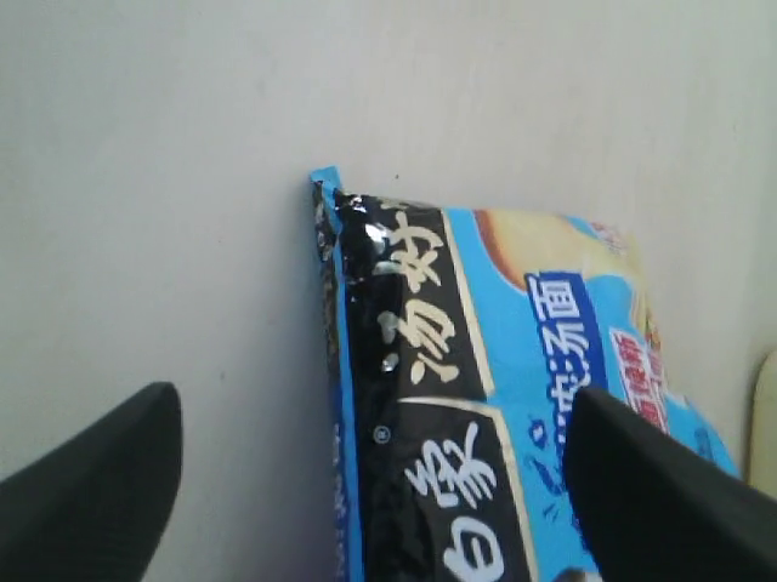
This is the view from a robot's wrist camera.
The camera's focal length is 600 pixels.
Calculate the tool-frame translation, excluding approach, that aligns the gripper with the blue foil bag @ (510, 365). right by 4.0 cm / down by 2.2 cm
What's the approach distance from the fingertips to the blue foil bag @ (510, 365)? about 6.2 cm
